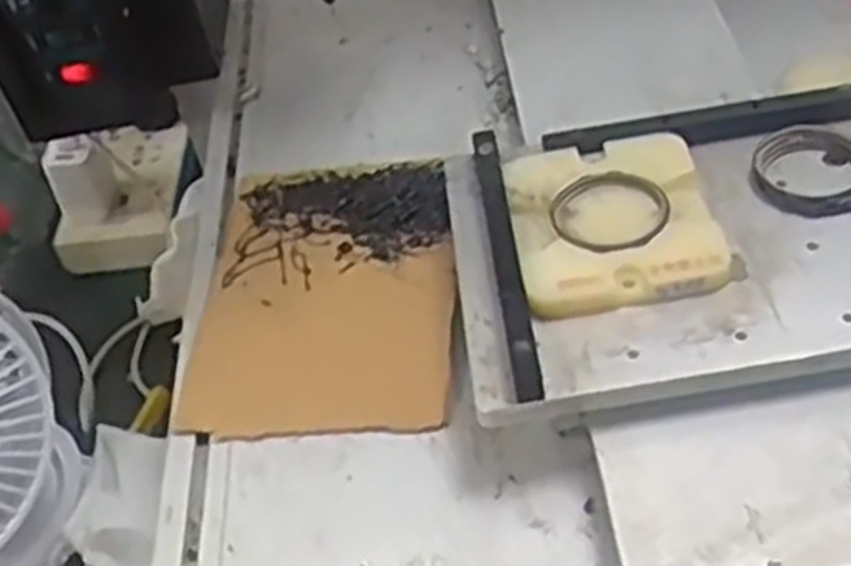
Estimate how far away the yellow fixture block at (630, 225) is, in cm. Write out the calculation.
Endpoints: (518, 261), (720, 225)
Actual span ≈ 8.2 cm
Span in pixels = √((720 - 518)² + (261 - 225)²) = 205 px
Focal length ≈ 1090 px
Distance from the camera = focal length × actual span / span in pixels = 1090 × 8.2 / 205 = 43.6 cm
